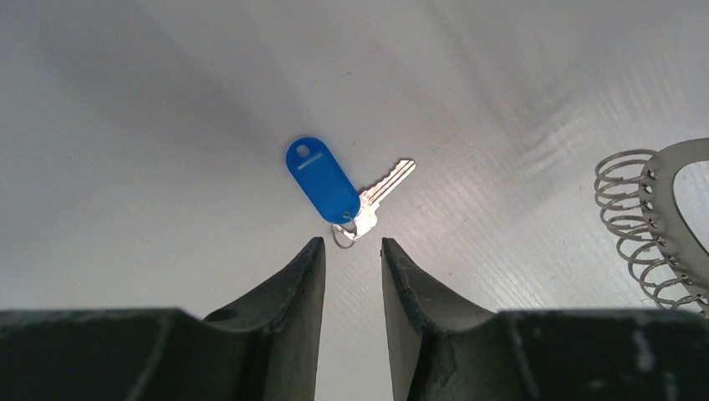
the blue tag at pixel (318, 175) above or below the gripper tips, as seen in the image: above
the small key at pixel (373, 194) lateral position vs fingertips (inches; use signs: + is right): 0.4
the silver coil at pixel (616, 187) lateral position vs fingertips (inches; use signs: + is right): 5.7
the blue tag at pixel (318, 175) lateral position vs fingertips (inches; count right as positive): -0.7
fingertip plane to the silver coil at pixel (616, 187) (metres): 0.049
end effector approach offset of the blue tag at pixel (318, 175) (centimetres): 4.5
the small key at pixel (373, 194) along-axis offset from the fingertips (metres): 0.042
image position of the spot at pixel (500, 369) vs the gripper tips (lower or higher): lower
